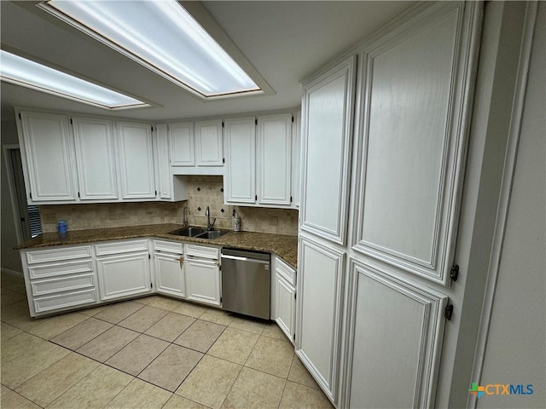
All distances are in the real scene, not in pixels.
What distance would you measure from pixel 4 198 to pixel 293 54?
4.63 metres

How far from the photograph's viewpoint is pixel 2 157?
310 cm

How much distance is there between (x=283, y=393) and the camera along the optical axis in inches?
65.9

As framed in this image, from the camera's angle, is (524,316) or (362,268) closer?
(524,316)

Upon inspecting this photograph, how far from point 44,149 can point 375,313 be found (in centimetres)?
373

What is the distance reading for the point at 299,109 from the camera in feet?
7.58

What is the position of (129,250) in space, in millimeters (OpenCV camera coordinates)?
(-1863, 602, 2803)

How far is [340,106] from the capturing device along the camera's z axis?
4.27ft

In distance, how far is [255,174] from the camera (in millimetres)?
2633

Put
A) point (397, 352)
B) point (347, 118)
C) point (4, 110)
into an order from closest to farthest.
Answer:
point (397, 352), point (347, 118), point (4, 110)

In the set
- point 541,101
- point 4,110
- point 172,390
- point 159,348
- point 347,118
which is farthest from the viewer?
point 4,110

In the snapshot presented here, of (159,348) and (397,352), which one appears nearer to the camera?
(397,352)

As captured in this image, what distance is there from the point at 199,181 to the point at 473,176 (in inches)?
122

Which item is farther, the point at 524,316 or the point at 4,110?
the point at 4,110

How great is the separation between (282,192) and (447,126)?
180cm

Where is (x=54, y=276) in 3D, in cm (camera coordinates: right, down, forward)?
(-253, 83, 250)

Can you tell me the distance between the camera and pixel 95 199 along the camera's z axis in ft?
9.29

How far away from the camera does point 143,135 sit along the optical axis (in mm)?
3004

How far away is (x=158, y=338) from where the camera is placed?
7.32ft

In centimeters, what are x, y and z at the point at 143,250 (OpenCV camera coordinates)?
(-172, 61, 287)

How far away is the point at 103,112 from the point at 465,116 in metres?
3.47

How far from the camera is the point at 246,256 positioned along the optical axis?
2.39 m

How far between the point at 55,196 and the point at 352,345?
11.6 feet
